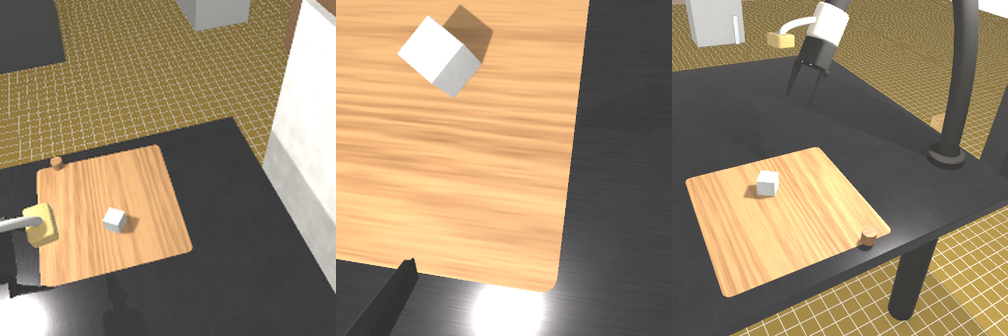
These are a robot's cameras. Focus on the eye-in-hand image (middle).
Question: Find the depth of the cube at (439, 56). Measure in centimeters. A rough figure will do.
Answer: 24 cm.

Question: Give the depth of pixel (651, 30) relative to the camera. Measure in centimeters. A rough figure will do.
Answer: I'd say 23 cm.

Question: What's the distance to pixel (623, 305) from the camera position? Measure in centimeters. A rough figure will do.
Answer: Maybe 22 cm.

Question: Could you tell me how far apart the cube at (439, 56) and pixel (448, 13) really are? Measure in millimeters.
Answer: roughly 65 mm

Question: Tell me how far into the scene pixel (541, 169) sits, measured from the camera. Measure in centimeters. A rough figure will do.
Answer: Maybe 25 cm.

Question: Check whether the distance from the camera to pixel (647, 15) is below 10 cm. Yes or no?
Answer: no

